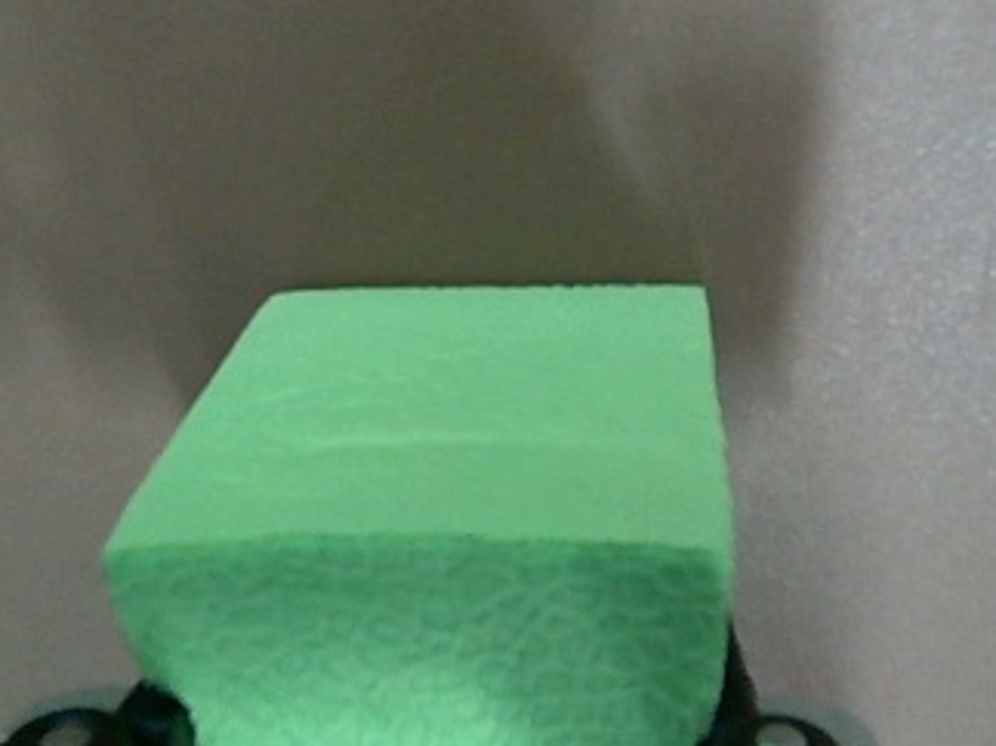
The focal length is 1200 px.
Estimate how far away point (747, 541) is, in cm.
17.6
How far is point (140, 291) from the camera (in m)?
0.170
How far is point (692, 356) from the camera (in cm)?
14.1
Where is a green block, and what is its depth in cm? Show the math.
Location: (417, 562)
Opposite edges: (121, 618), (726, 618)
Size in pixels = 726 − 121 = 605 px
Real size ≈ 5.7 cm
Depth = focal length × real size / size in pixels = 1200 × 5.7 / 605 = 11.3 cm
